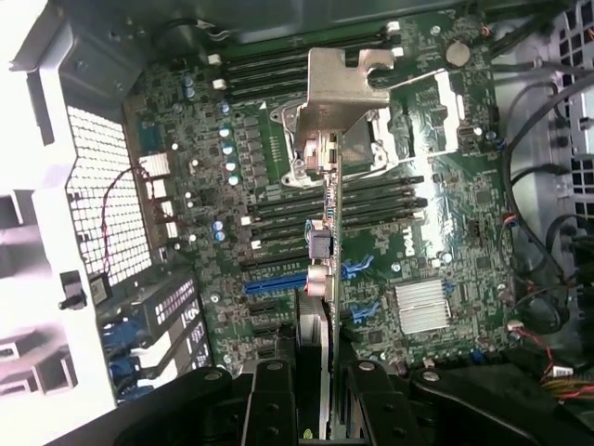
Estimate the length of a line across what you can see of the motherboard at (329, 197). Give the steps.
True span ≈ 30.3 cm
Edge pixels: (152, 217), (500, 179)
Span in the image = sqrt((500 - 152)^2 + (217 - 179)^2) = 350 px
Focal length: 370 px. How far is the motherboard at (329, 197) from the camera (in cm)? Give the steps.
Depth = focal length * true span / span in the image = 370 * 30.3 / 350 = 32.0 cm
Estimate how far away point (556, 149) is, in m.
0.329
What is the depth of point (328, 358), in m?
0.126
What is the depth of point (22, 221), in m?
0.303
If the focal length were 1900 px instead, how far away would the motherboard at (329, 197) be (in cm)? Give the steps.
Depth = focal length * true span / span in the image = 1900 * 30.3 / 350 = 164.5 cm
